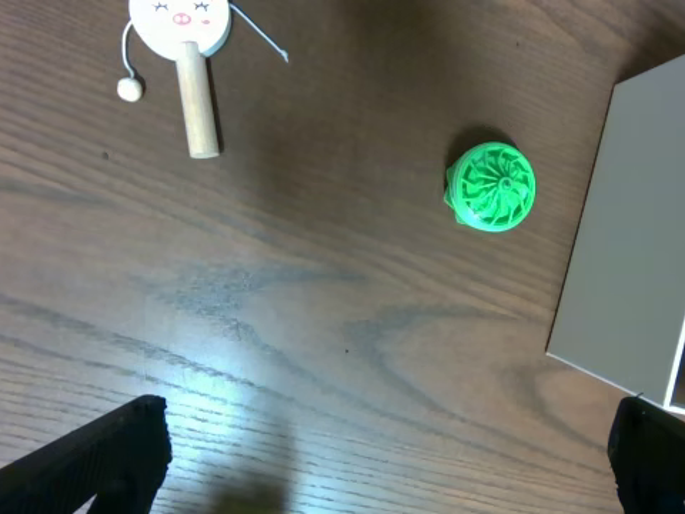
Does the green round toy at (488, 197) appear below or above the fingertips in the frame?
Above.

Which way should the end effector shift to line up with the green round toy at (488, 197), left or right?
Right.

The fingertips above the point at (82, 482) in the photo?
Yes.

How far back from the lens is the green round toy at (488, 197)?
26.4 cm.

